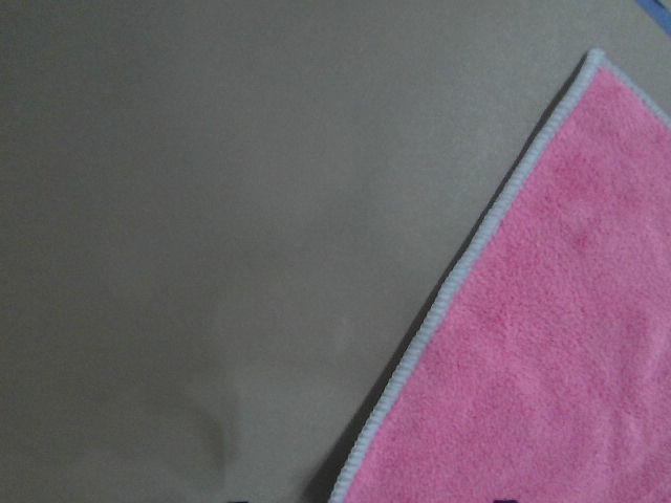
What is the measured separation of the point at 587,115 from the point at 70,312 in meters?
0.221

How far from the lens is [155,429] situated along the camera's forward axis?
0.166 metres

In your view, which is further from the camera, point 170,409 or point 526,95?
point 526,95

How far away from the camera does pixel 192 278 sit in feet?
0.556

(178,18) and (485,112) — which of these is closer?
(178,18)

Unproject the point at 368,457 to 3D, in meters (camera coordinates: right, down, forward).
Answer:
(0.012, 0.077, 0.184)

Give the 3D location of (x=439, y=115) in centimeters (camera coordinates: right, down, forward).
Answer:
(4.2, -5.6, 19.6)

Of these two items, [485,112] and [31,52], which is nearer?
[31,52]

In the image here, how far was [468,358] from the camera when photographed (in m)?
0.197

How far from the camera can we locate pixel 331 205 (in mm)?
183

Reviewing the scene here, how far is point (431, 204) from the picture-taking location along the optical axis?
0.195 metres

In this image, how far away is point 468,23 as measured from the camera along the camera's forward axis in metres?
0.200

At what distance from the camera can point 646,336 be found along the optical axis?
0.222 m

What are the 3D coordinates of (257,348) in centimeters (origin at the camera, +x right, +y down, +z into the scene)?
(-2.8, 3.4, 17.6)

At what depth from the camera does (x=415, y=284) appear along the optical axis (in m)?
0.193

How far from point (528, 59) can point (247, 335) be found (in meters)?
0.164

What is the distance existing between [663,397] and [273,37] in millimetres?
232

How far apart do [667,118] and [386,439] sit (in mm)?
198

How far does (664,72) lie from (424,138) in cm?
13.2

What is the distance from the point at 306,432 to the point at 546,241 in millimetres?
127

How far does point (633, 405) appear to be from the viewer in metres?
0.219
